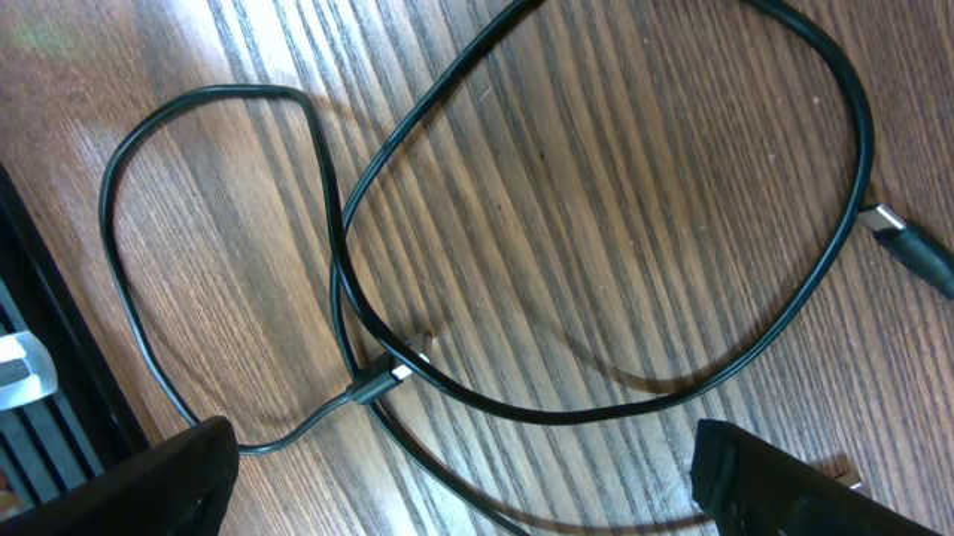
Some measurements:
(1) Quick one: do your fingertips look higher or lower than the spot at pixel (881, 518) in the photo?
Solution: Higher.
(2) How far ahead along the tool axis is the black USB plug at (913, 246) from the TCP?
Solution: 3.4 centimeters forward.
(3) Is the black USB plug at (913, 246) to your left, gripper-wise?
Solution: no
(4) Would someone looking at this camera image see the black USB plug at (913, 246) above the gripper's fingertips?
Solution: Yes.
